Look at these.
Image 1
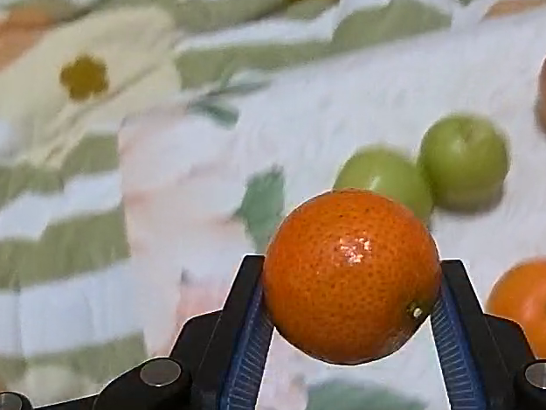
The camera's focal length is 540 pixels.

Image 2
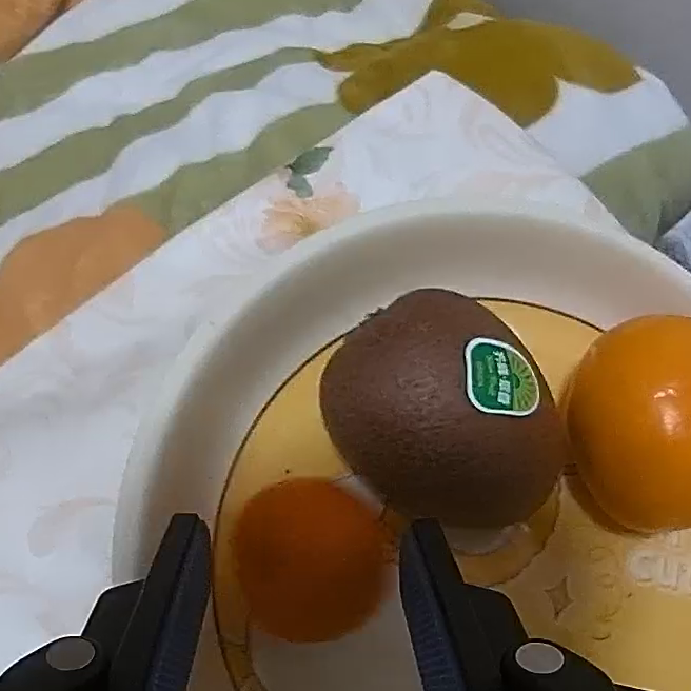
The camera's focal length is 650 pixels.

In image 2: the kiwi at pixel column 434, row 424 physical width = 5.0 cm.
